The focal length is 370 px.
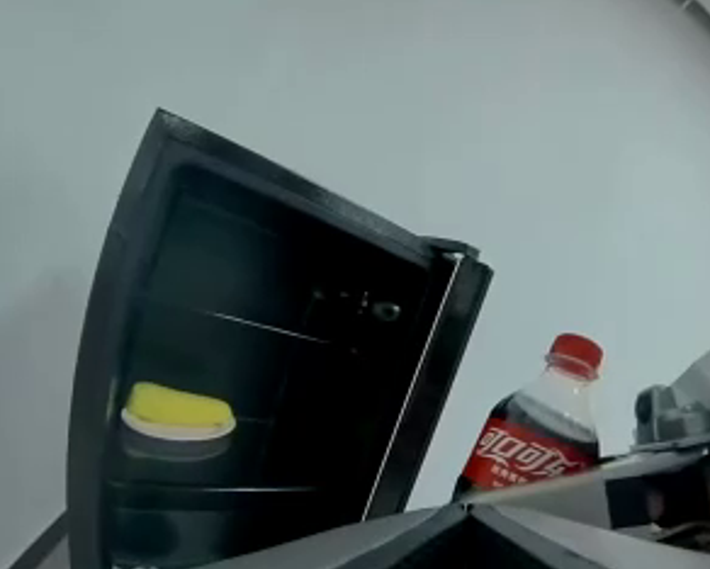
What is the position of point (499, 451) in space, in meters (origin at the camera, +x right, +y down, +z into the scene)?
(0.064, 0.078, 0.151)

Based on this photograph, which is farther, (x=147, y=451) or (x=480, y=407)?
(x=480, y=407)

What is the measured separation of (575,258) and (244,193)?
1.148 meters

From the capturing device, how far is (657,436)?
0.134m

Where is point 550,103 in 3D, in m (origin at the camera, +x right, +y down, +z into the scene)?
(0.654, -0.669, 1.118)

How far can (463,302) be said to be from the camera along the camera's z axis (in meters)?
0.452

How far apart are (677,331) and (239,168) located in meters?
1.662

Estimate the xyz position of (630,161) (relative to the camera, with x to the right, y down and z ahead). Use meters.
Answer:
(1.027, -0.512, 1.126)

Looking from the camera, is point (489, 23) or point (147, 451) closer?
point (147, 451)

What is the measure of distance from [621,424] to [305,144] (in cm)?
154.1

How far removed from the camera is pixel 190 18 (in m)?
0.984

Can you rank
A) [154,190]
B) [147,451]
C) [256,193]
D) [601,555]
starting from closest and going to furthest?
1. [601,555]
2. [154,190]
3. [256,193]
4. [147,451]

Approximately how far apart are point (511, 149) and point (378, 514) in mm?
1130

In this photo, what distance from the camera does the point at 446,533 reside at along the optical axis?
0.271 ft

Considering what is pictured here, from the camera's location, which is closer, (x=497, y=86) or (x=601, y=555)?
(x=601, y=555)

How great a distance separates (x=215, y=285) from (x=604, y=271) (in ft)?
4.050

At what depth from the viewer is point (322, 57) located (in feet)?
3.554

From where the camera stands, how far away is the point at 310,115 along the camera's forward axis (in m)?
1.088

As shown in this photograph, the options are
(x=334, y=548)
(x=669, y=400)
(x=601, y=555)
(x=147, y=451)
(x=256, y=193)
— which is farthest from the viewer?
(x=147, y=451)

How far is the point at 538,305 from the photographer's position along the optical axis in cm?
112.8

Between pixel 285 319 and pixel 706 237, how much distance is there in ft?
5.652

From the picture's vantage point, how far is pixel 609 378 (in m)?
1.135

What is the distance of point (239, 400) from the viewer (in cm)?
68.4
